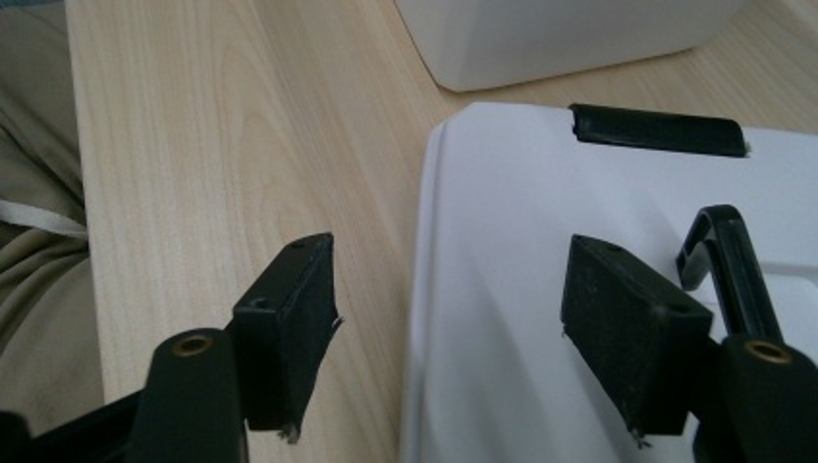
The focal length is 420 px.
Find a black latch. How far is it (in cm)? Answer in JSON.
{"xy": [656, 132], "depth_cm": 16.0}
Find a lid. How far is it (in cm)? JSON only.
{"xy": [541, 222], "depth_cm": 14.2}
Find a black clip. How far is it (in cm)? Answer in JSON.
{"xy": [718, 251], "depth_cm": 8.8}
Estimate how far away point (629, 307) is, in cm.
7.4
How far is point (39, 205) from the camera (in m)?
0.258
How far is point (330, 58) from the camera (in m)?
0.205
